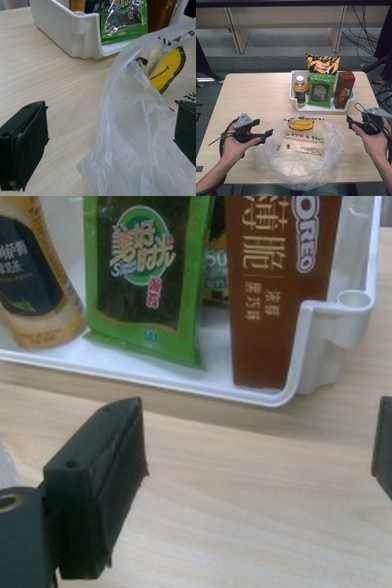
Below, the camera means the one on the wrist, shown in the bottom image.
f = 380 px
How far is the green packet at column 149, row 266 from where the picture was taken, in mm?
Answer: ~263 millimetres.
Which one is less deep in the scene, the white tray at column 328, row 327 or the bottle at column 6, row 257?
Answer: The white tray.
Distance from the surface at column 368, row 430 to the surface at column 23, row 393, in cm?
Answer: ~24.1 centimetres.
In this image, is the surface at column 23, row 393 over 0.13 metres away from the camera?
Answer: Yes.
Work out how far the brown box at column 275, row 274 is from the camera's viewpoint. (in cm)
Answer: ~19.4 centimetres.
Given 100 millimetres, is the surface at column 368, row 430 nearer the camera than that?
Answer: No.
